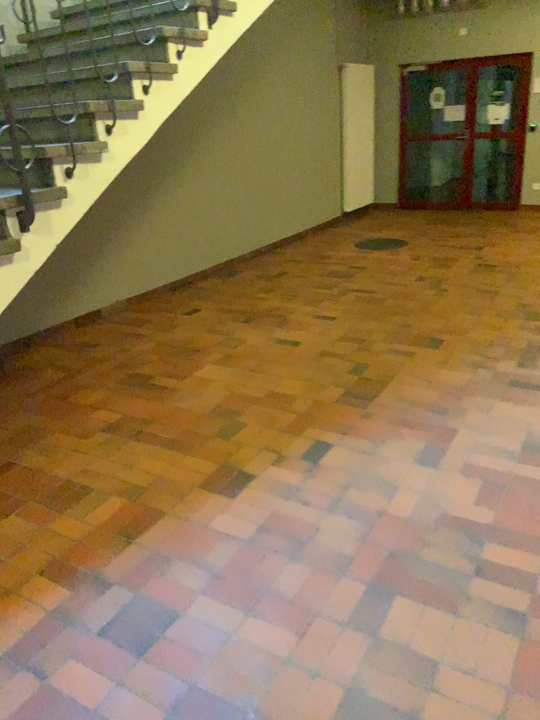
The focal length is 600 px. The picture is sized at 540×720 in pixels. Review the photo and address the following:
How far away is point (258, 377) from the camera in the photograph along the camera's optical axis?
3.83 metres

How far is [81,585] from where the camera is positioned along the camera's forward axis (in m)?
2.17

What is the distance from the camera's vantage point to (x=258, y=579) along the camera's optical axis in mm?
2154

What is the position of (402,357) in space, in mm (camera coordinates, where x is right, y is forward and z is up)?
(884, 3965, -34)

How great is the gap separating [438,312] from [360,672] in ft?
11.1

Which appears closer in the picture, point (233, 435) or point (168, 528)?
point (168, 528)

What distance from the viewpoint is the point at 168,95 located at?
3102 mm

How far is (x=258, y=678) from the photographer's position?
5.83 feet

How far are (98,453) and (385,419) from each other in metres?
1.51

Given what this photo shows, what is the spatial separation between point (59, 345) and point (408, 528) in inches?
125

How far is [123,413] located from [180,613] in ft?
5.32

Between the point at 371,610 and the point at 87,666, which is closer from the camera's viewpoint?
the point at 87,666

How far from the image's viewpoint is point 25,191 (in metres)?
2.59

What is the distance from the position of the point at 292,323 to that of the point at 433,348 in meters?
1.16

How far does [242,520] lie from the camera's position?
2480 mm

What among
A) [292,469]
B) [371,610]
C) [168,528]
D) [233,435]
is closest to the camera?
[371,610]

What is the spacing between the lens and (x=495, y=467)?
2.74 m

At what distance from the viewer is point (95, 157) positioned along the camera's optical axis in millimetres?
2695

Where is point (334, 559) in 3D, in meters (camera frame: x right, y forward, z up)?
(0.25, 2.23, -0.77)

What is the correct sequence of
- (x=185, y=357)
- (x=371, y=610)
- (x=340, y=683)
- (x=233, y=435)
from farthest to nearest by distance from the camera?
(x=185, y=357)
(x=233, y=435)
(x=371, y=610)
(x=340, y=683)

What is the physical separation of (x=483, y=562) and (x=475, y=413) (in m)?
1.18

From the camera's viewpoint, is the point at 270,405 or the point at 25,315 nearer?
the point at 270,405

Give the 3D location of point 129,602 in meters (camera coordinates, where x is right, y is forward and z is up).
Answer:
(-0.49, 2.08, -0.87)
